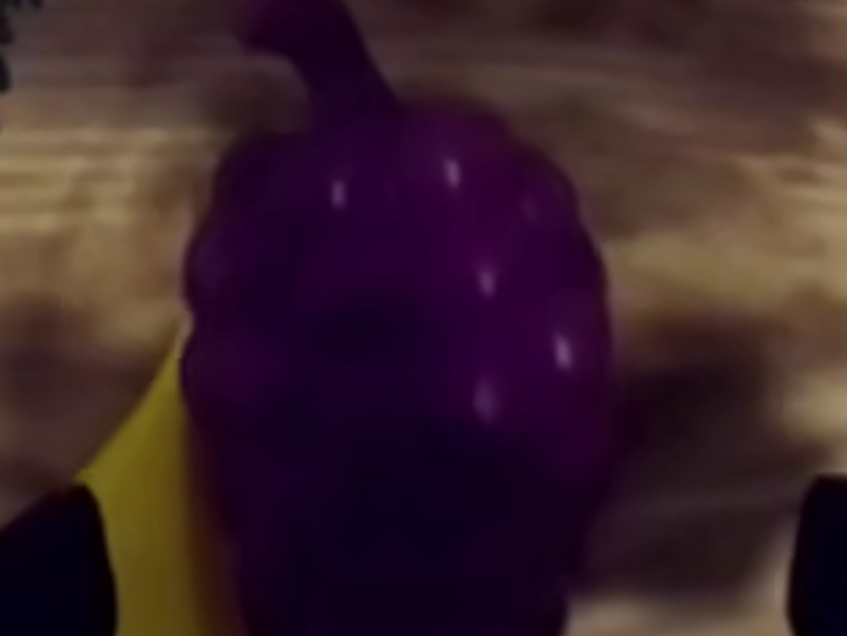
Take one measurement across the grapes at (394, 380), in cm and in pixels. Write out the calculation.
True size ≈ 6.0 cm
Endpoints: (181, 380), (609, 380)
Size in the image = 609 - 181 = 428 px
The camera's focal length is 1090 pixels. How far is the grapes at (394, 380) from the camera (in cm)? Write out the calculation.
Depth = focal length · true size / size in the image = 1090 · 6.0 / 428 = 15.3 cm
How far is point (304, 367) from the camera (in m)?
0.141
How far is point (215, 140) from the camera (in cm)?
18.5
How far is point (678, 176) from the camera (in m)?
0.184
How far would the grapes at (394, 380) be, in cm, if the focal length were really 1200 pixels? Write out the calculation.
Depth = focal length · true size / size in the image = 1200 · 6.0 / 428 = 16.8 cm
